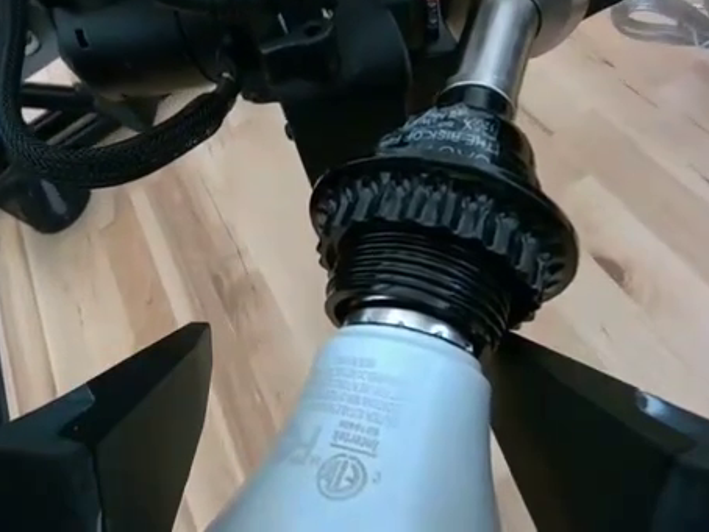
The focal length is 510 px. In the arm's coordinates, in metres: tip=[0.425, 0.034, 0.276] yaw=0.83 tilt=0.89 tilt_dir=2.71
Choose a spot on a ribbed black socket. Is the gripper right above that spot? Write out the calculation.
Ribbed black socket: pixel (445, 236)
Where the gripper would land: (347, 338)
Gap right in the image: about 0.024 m
Gap up in the image: about 0.011 m
Image right, in the arm's axes = (cos(yaw), sin(yaw)) = (cos(0.83), sin(0.83)) = (0.675, 0.738)
Image up, in the arm's axes = (-sin(yaw), cos(yaw)) = (-0.738, 0.675)
Move = gap right * image right + gap up * image up = 0.024 * (0.675, 0.738) + 0.011 * (-0.738, 0.675) = (0.008, 0.025) m
Goal = tip + move = (0.425, 0.034) + (0.008, 0.025) = (0.433, 0.059) m
Length of the move = sqrt(0.008^2 + 0.025^2) = 0.026 m
Lined up (within 0.02 m)? 0.026 >= 0.02, so no
